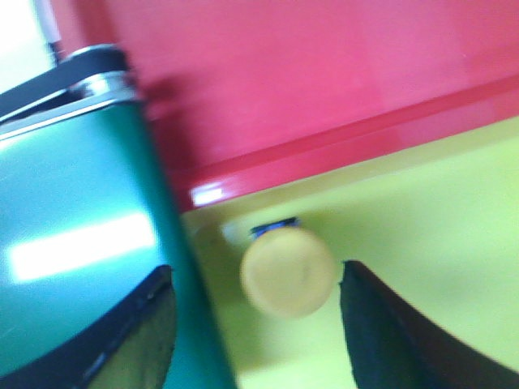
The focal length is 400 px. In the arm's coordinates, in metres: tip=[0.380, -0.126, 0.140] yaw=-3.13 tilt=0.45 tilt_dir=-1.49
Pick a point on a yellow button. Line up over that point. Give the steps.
Yellow button: at (289, 267)
Spot straight below the gripper: (270, 273)
Gap right in the picture ≈ 0.008 m
Gap up in the picture ≈ 0.002 m
Picture right, in the arm's axes = (cos(yaw), sin(yaw)) = (cos(-3.13), sin(-3.13)) = (-1.000, -0.012)
Picture up, in the arm's axes = (-sin(yaw), cos(yaw)) = (0.012, -1.000)
Move = gap right · picture right + gap up · picture up = 0.008 · (-1.000, -0.012) + 0.002 · (0.012, -1.000) = (-0.008, -0.002) m
Goal = tip + move = (0.380, -0.126) + (-0.008, -0.002) = (0.372, -0.128) m
Length of the move = √((-0.008)² + (-0.002)²) = 0.008 m
Lined up before moving (within 0.02 m)? 0.008 < 0.02, so yes
